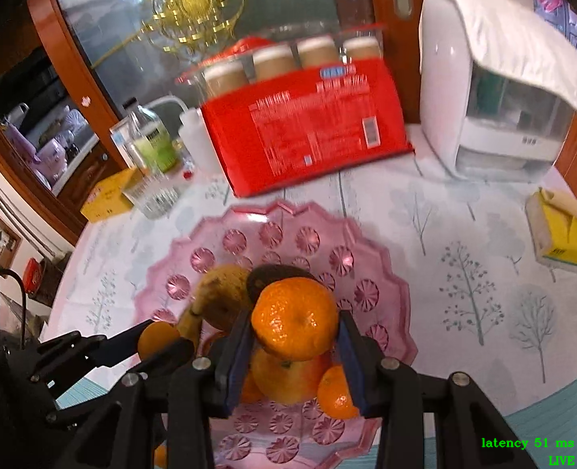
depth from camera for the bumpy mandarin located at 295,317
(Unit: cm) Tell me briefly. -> Estimated at 10.3 centimeters.
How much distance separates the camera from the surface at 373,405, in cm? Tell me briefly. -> Approximately 6.0 centimeters.
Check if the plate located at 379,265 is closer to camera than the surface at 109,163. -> yes
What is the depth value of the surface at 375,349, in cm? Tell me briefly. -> It's about 8.4 centimeters away.
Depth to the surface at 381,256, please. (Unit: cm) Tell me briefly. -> Estimated at 20.1 centimeters.
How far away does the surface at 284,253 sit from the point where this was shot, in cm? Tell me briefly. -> Roughly 26.9 centimeters from the viewpoint.
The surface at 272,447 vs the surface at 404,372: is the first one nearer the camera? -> no
